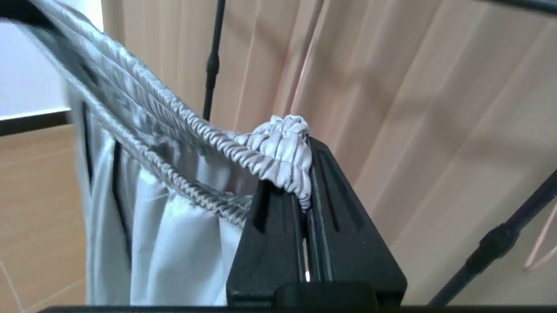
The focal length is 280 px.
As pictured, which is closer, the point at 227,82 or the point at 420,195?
the point at 420,195

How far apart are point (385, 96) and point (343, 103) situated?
12.1 cm

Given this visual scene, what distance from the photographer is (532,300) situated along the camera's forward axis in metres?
0.718

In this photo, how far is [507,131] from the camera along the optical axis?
60.2cm

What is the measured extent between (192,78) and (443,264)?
108.9 centimetres

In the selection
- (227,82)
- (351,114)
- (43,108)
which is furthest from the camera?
(43,108)

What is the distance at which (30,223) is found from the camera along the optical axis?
1100 mm

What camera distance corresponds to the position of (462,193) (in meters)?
0.710

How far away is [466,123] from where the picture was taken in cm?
64.4

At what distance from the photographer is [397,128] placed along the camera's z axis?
0.744 metres

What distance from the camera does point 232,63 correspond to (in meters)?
0.981

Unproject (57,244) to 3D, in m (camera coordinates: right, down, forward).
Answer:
(-0.830, 0.325, 1.049)

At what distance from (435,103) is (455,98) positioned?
0.139 ft

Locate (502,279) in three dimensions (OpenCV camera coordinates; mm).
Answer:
(598, 323, 746)

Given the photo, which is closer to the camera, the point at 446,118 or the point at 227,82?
the point at 446,118

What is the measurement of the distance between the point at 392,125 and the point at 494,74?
0.781ft

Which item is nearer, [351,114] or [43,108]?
[351,114]

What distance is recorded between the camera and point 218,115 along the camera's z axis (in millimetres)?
1124

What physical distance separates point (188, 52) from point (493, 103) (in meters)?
0.988

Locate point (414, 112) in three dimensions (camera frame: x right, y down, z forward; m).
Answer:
(0.341, -0.114, 0.703)

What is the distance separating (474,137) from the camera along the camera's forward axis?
0.645 metres

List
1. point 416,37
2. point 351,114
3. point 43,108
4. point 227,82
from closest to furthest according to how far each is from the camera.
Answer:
point 416,37
point 351,114
point 227,82
point 43,108

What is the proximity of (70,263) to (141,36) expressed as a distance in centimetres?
94.8
